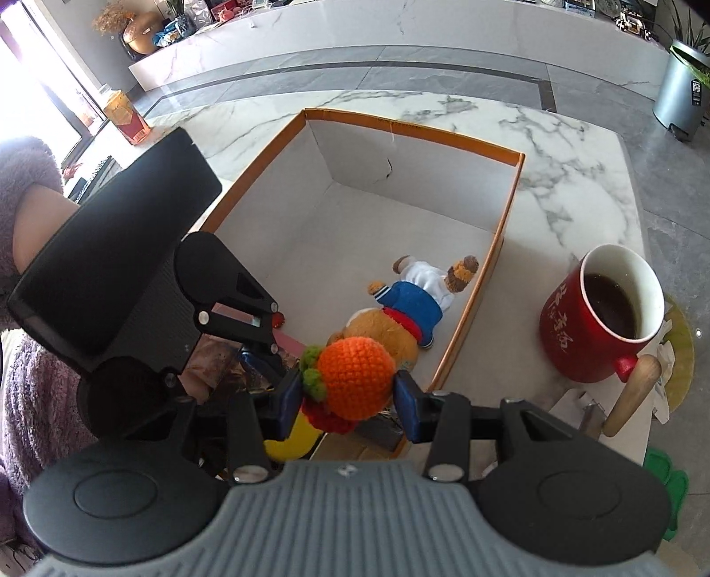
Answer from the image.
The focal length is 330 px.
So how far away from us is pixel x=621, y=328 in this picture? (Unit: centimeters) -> 21 centimeters
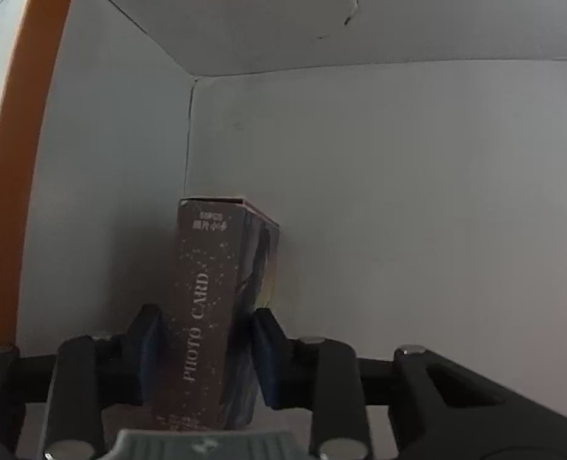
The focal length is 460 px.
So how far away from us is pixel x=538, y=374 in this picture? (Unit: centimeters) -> 17 centimeters
